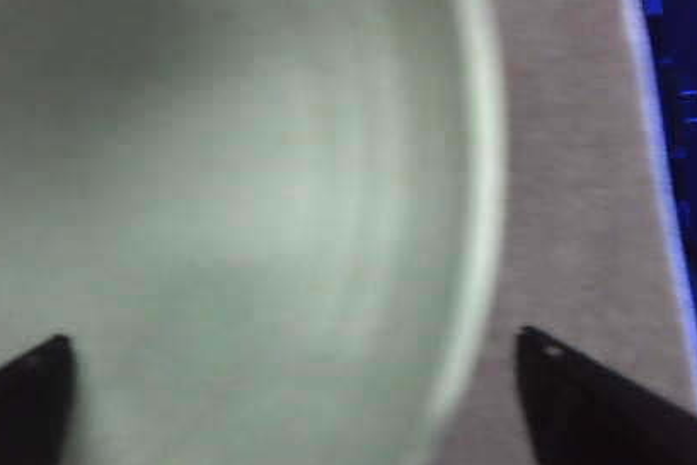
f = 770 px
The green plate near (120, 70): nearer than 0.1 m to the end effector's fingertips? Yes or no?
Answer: Yes.
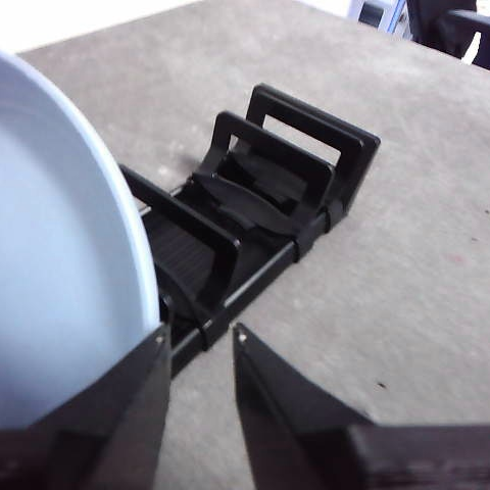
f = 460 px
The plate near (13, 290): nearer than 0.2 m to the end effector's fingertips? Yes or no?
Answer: Yes.
